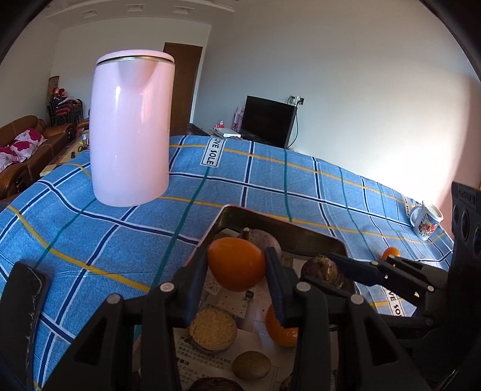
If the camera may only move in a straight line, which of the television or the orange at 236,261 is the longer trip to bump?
The television.
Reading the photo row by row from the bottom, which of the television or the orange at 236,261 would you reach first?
The orange.
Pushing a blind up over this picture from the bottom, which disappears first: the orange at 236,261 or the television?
The orange.
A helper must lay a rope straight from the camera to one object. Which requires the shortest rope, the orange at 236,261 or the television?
The orange.
